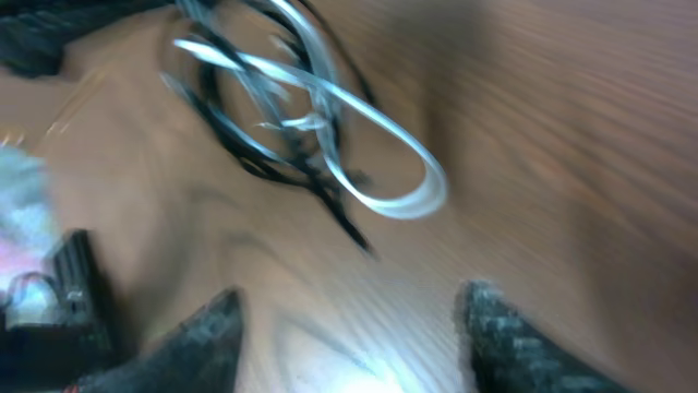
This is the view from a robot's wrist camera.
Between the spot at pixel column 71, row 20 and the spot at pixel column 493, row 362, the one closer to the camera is the spot at pixel column 493, row 362.
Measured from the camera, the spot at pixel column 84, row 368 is 35.5 cm away.
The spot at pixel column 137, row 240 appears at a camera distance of 44.9 cm.
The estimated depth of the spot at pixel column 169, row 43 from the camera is 61.5 cm.
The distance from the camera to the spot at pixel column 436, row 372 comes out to 23.6 cm.
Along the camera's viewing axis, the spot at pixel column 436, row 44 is 33.6 cm out.
